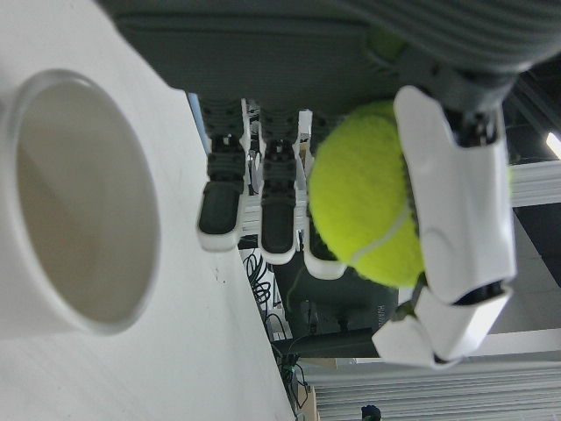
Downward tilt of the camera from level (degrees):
7
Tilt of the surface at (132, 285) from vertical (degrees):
1
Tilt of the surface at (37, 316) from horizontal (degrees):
82
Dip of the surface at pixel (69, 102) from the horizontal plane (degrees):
76
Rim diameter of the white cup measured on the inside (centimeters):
8.5
